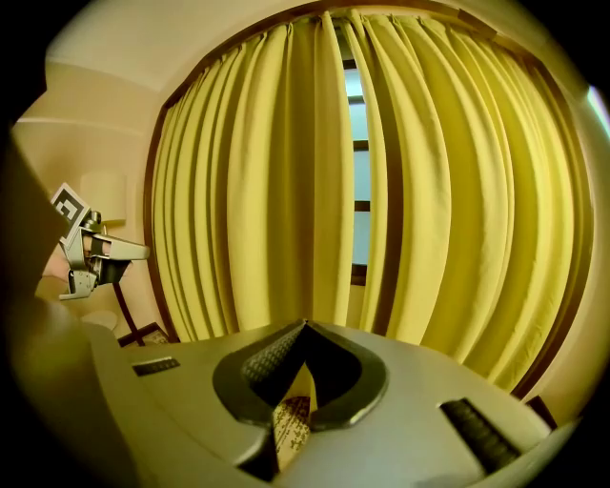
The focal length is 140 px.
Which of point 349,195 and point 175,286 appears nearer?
point 349,195

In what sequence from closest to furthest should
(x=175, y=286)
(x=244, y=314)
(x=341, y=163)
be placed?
(x=341, y=163), (x=244, y=314), (x=175, y=286)

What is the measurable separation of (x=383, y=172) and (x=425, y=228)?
0.183 metres

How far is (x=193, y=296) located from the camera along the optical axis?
682 mm

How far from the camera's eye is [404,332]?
1.131 ft

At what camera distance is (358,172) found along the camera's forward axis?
524 millimetres

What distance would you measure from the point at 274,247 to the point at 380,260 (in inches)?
13.77

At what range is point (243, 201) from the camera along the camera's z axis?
429 millimetres

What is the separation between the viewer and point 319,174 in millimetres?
370

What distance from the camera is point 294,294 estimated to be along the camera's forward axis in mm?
535

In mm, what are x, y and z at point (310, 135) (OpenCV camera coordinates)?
(10, -378, 430)

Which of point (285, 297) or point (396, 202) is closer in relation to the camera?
point (396, 202)

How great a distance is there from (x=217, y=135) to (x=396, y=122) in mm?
692

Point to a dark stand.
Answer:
(125, 306)

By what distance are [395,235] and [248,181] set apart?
18.60 inches

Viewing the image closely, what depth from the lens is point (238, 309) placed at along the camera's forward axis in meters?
0.527

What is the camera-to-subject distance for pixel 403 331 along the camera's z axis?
345 mm

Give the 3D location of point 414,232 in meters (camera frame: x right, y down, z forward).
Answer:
(0.272, -0.032, 0.316)
